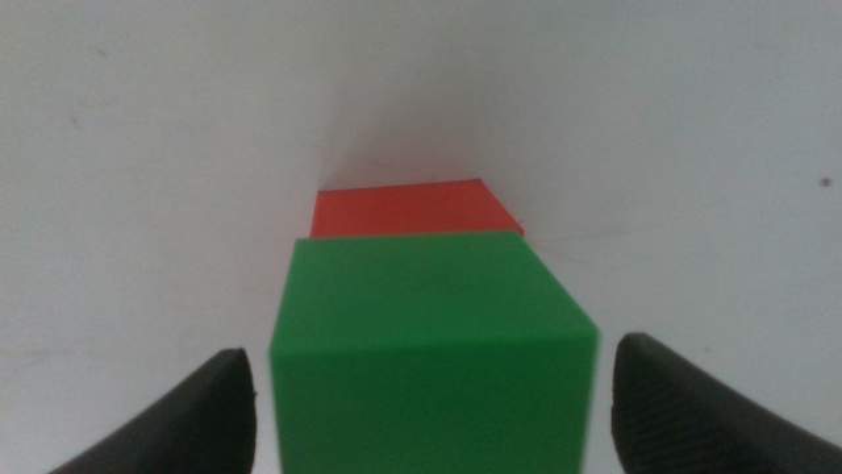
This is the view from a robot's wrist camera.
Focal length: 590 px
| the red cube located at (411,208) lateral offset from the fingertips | 6 millimetres to the left |
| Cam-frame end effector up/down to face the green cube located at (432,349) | up |
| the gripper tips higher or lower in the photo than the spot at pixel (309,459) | higher |
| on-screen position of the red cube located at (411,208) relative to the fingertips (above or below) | above |
